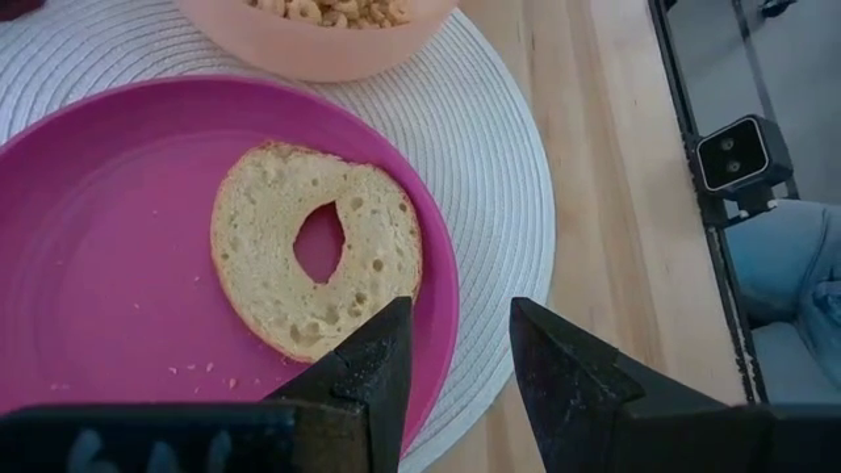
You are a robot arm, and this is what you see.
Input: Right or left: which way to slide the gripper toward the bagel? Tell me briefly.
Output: That's left.
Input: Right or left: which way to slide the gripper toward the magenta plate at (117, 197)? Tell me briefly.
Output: That's left.
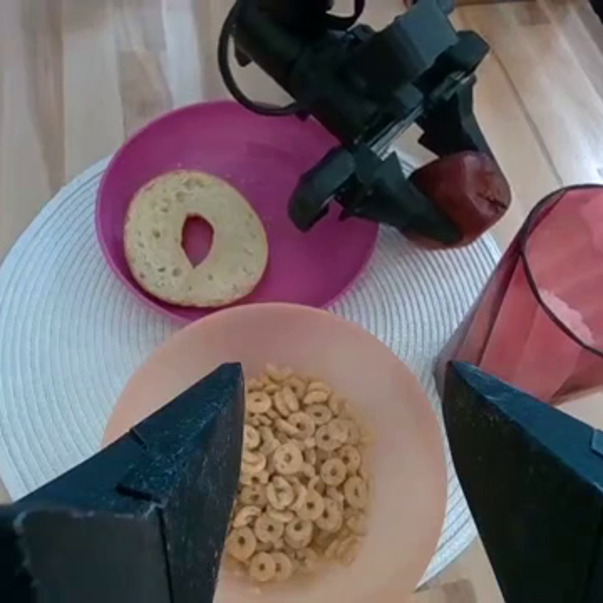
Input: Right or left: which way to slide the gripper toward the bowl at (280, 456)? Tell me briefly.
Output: That's left.
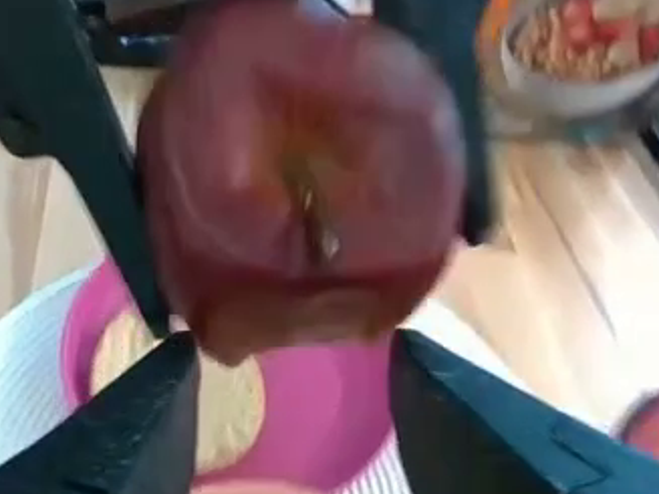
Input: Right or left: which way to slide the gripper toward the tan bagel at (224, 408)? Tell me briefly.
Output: That's left.
